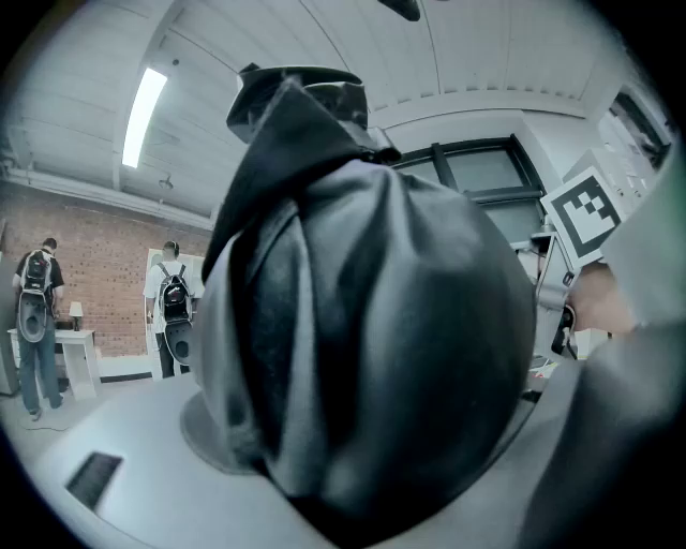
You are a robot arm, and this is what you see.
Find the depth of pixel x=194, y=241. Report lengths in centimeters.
~222.4cm
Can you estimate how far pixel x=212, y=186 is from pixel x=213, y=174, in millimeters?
~290mm
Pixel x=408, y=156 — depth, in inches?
~54.4in
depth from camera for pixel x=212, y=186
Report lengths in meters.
~1.856m
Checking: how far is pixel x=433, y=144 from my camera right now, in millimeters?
~1203mm
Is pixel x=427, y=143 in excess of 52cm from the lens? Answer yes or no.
Yes
